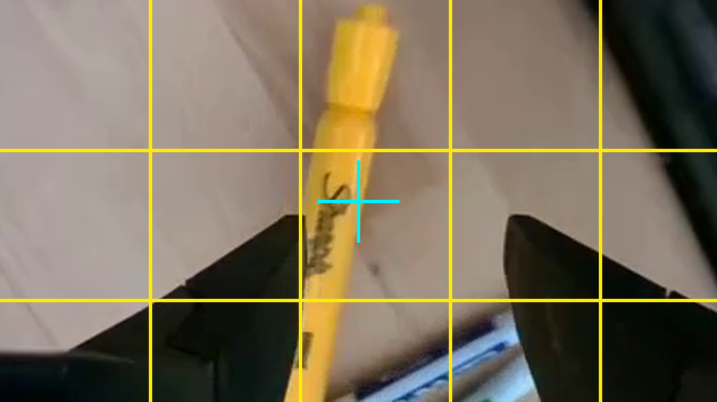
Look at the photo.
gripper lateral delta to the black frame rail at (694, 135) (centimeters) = 10 right
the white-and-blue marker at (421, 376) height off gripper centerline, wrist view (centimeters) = 7 down
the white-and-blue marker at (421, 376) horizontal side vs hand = right
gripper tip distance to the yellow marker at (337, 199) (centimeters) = 6
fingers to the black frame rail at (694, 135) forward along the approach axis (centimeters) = 8
